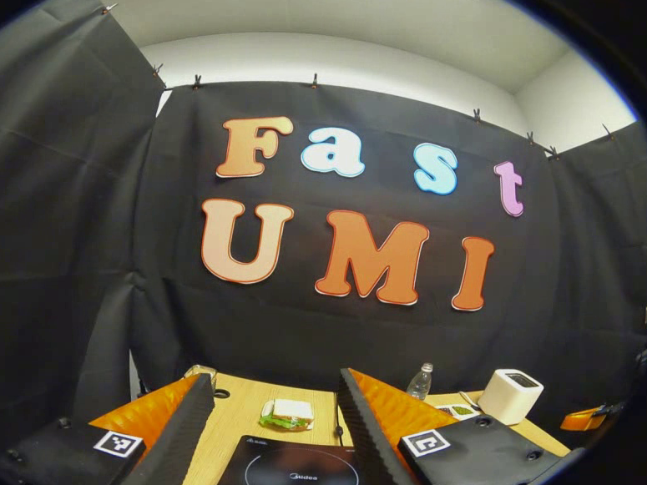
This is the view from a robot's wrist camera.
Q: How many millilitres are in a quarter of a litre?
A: 250 millilitres
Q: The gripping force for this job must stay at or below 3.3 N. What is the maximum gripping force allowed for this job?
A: The maximum gripping force is 3.3 N.
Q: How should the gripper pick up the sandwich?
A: Close gently around its sides so the bread isn't crushed and the filling stays in.
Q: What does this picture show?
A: A gripper with orange and black fingers faces a wooden table holding a sandwich, a black cooktop, a clear bottle and a white appliance, with colourful letters on a black cloth backdrop behind.
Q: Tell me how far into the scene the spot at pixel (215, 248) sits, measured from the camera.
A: 82 cm
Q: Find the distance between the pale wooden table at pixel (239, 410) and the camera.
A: 52 cm
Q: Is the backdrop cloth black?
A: Yes, it's black.
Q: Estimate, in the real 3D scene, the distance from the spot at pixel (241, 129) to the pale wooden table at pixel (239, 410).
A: 105 cm
